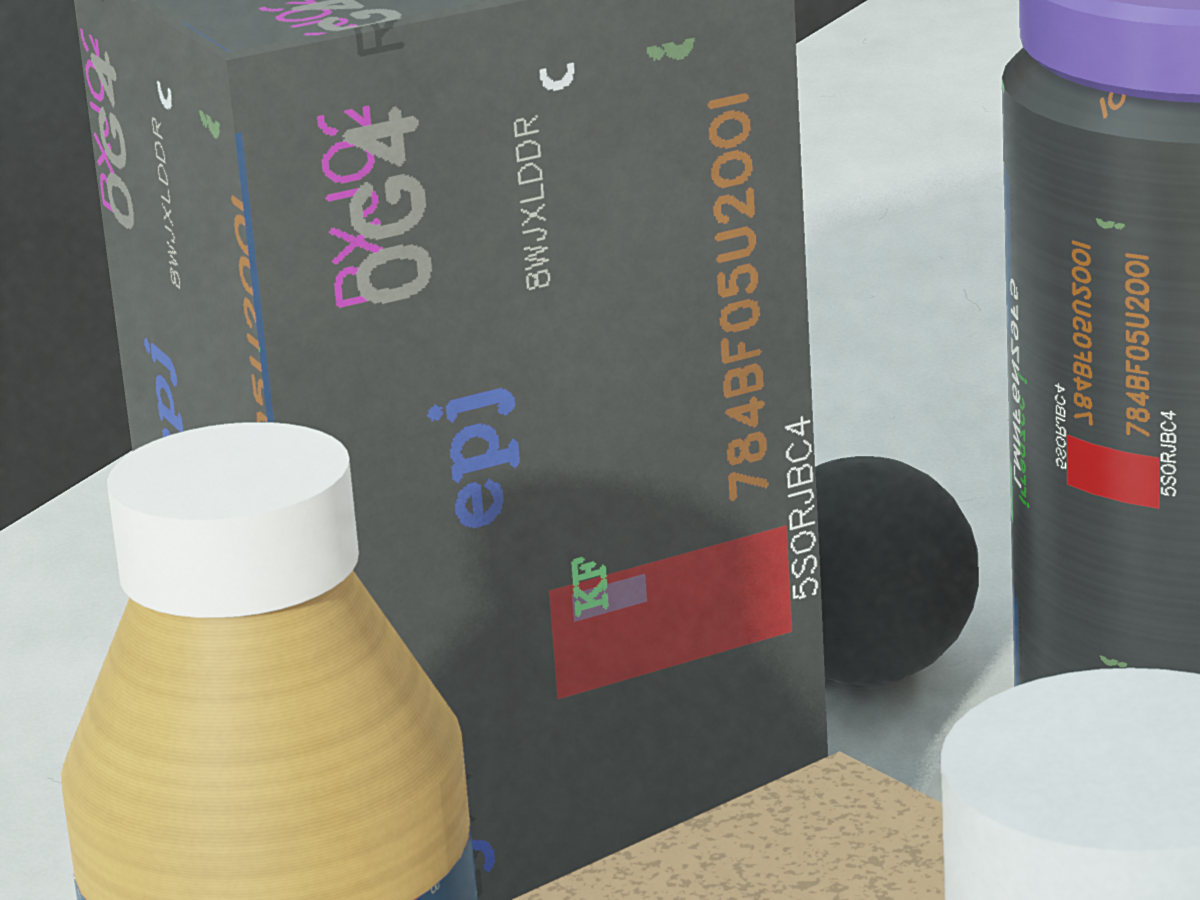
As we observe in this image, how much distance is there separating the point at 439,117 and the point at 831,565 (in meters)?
0.15

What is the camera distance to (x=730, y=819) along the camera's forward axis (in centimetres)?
45.0

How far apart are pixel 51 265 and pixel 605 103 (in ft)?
1.42

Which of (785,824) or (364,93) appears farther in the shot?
(364,93)

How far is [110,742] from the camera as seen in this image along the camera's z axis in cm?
42.7

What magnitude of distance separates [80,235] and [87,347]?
0.103 ft

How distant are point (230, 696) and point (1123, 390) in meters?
0.19

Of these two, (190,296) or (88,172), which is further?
(88,172)

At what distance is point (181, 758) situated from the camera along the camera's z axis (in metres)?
0.42

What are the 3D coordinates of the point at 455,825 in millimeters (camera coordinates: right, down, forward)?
(-18, 48, 438)

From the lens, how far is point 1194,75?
535 millimetres

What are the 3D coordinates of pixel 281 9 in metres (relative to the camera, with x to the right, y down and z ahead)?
(-0.047, -0.064, 0.503)

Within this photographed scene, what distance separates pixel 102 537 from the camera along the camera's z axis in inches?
28.82

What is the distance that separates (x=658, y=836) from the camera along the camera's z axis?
44.7 cm

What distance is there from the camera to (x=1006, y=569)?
68.8cm

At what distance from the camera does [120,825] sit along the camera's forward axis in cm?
42.4
